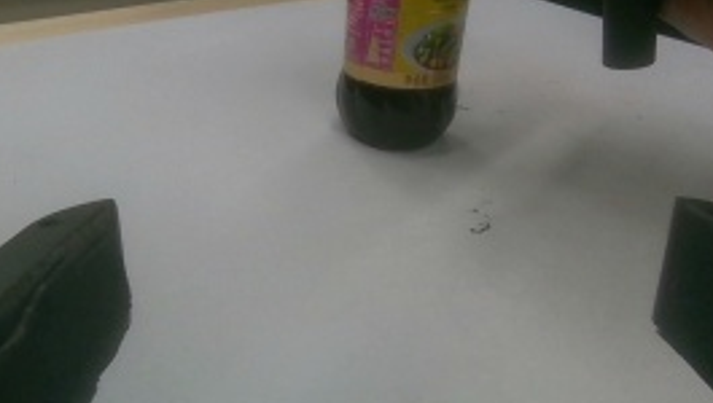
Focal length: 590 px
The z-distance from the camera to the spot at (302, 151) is 30.2cm.
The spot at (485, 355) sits 20.3cm from the camera.
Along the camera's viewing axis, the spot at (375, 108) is 29.2cm out.
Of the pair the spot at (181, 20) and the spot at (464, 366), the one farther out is the spot at (181, 20).
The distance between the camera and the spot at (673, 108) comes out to 42.2cm.
